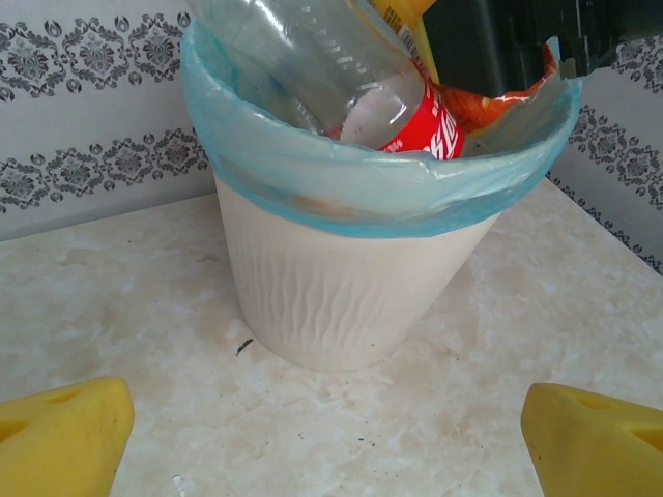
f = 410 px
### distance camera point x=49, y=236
about 50.3 cm

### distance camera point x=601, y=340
about 50.9 cm

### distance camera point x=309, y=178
about 20.7 cm

